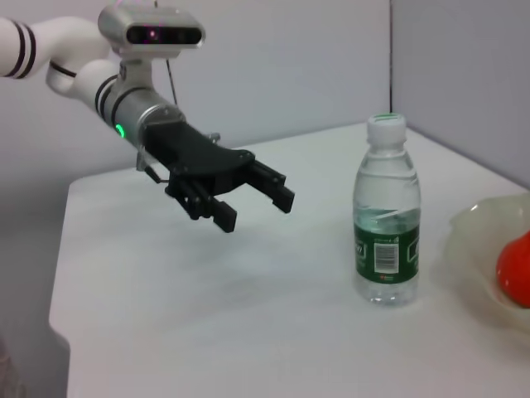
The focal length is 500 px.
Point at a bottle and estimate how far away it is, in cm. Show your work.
Location: (387, 198)
Endpoints: (354, 209), (420, 209)
Apparent span = 420 - 354 = 66 px
Actual span: about 5.8 cm
Distance from the camera = focal length * actual span / apparent span = 500 * 5.8 / 66 = 43.9 cm
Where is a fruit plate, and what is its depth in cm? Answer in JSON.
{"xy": [483, 228], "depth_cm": 51.8}
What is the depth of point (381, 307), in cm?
48.5
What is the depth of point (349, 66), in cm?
92.0
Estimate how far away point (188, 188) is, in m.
0.412
